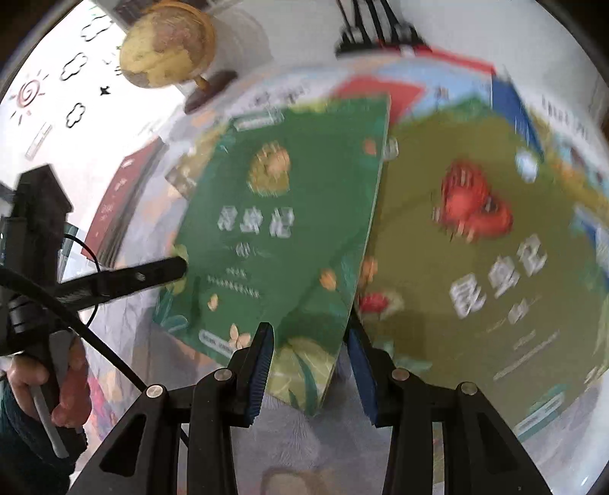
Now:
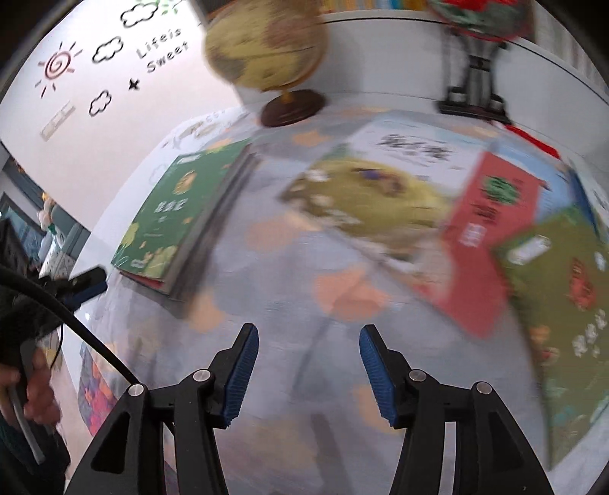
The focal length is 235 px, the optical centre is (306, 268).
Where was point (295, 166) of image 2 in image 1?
[184, 146]
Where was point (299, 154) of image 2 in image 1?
[191, 135]
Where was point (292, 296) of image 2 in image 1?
[155, 250]
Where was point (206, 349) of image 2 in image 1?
hidden
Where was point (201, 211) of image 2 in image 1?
[120, 199]
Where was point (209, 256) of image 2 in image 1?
[126, 231]
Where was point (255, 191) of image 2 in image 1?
[157, 174]
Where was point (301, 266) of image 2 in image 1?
[163, 227]
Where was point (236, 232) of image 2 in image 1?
[141, 210]
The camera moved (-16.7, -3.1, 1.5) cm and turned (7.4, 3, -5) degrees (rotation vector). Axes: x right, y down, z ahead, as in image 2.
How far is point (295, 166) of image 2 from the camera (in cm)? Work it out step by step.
Match in image 1: (184, 146)
Lens distortion: too large to triangulate
Depth ≈ 27.8 cm
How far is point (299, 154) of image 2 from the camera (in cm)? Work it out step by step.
Match in image 1: (191, 135)
Lens distortion: too large to triangulate
Depth ≈ 29.0 cm
